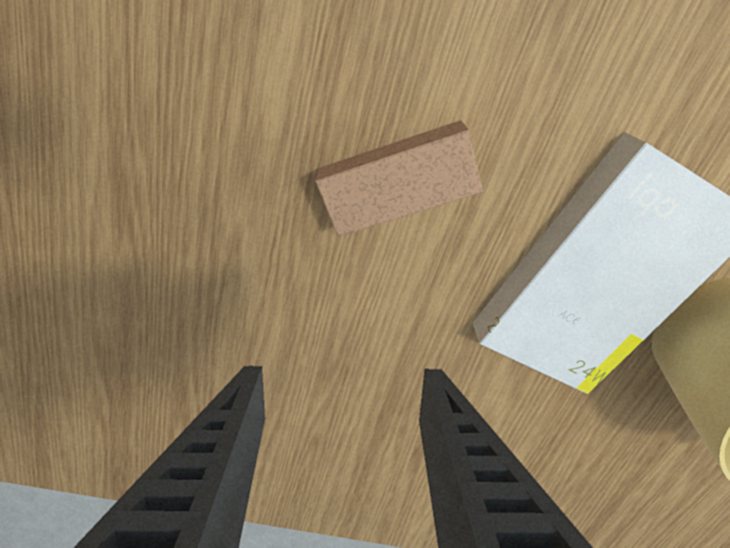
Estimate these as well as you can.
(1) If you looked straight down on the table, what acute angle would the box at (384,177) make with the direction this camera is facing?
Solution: Approx. 70°.
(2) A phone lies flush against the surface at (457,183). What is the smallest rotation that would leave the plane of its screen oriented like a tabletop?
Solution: Approx. 0°.
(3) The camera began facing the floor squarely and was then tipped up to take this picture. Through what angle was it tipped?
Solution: Approx. 30°.
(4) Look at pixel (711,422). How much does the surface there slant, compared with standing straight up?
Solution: Approx. 4°.
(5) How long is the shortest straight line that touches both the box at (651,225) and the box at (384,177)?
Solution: Approx. 54 mm.
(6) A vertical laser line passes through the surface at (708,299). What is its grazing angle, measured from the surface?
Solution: Approx. 7°.
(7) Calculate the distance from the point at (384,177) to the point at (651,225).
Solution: Approx. 143 mm.
